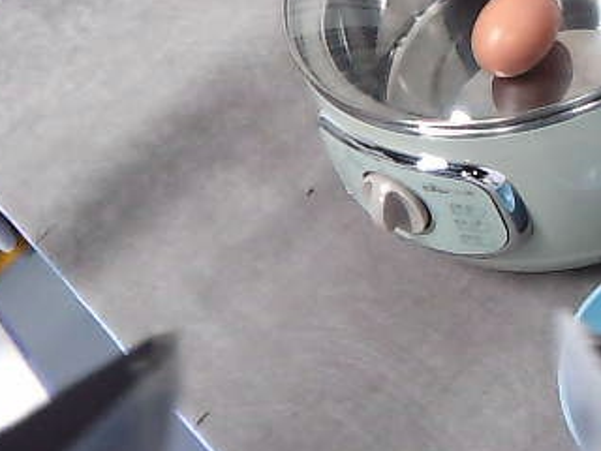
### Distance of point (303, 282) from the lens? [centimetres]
51.7 centimetres.

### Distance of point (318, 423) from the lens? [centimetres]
46.1 centimetres.

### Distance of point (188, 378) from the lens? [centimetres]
51.4 centimetres.

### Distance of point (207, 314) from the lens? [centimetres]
53.5 centimetres.

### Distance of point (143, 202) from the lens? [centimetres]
61.6 centimetres.

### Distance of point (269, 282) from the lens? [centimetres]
52.9 centimetres.

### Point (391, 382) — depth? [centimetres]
45.5 centimetres.

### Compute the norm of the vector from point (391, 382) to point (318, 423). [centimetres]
4.5 centimetres.

